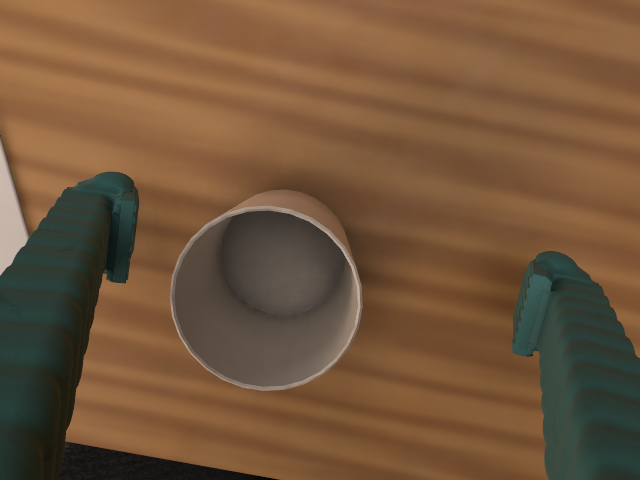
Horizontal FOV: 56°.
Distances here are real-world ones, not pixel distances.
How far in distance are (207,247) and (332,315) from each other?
0.243 ft

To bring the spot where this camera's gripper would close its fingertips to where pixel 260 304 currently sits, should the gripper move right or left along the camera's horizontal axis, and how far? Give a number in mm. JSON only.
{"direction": "left", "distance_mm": 39}

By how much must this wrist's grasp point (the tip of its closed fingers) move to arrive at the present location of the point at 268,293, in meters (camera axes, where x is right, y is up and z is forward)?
(-0.034, -0.023, 0.046)

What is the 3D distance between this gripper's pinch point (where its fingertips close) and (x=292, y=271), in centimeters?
4.9

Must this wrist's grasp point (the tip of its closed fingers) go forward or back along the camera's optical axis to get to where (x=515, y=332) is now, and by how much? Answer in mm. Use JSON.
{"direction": "back", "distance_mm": 33}

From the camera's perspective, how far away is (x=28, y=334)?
0.395ft

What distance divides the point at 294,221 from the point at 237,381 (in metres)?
0.105

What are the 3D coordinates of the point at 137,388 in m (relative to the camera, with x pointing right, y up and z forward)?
(-0.112, -0.091, 0.368)

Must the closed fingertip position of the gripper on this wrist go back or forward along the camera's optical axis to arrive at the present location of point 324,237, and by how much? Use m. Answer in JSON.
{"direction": "forward", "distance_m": 0.038}

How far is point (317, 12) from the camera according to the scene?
1.051 ft

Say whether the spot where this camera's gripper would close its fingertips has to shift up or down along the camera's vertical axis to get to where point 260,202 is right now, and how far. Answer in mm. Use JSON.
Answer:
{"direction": "up", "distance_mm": 25}

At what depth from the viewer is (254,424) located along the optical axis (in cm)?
37.1

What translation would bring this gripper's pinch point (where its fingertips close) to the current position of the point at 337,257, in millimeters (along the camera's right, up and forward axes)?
(6, -1, 41)

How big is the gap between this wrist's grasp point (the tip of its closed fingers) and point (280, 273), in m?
0.052

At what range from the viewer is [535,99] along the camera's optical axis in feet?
1.072

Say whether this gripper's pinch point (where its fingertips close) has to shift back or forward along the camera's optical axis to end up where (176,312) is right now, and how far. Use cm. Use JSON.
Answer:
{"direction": "back", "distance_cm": 4.0}

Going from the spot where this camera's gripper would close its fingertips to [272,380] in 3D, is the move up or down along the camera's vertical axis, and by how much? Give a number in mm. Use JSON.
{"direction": "down", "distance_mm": 56}

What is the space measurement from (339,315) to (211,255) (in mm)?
77

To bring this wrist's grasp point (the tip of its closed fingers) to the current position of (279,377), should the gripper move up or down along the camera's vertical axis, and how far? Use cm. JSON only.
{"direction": "down", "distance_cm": 5.5}

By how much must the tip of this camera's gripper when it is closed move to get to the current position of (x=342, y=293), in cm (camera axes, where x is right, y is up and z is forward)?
(0.8, -2.0, 1.8)
